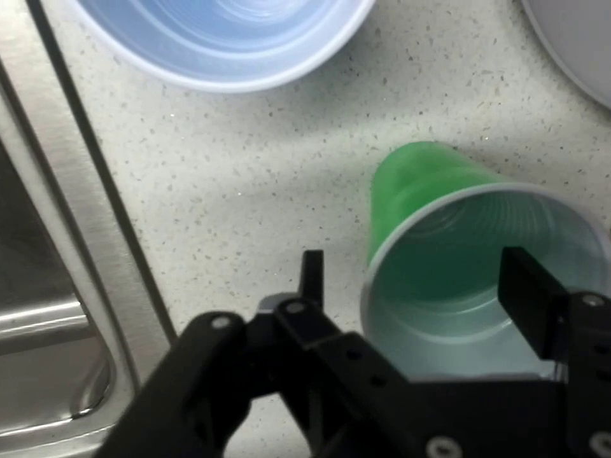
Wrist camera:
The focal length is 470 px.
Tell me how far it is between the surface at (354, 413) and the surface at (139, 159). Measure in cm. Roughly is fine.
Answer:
Close to 22 cm.
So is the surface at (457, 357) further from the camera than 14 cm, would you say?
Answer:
yep
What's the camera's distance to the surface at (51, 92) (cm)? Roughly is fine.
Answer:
Maybe 25 cm.
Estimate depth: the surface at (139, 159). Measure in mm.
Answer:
Close to 266 mm.
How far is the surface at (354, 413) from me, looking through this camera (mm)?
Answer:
The camera is 83 mm from the surface at (354, 413).
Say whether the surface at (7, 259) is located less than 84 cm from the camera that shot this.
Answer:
yep
